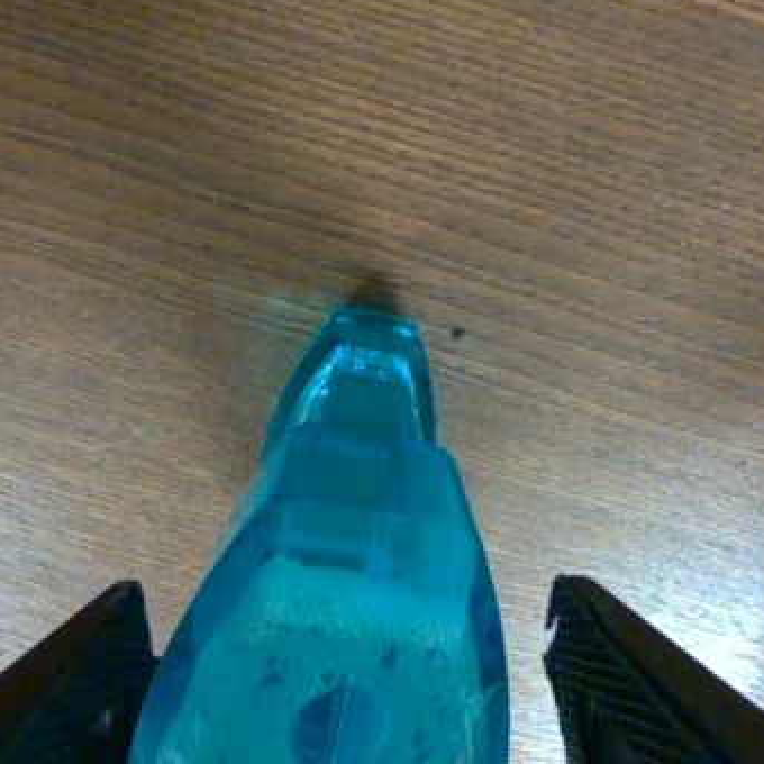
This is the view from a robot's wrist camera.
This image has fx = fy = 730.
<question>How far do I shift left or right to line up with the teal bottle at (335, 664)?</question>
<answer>left by 1 millimeter</answer>
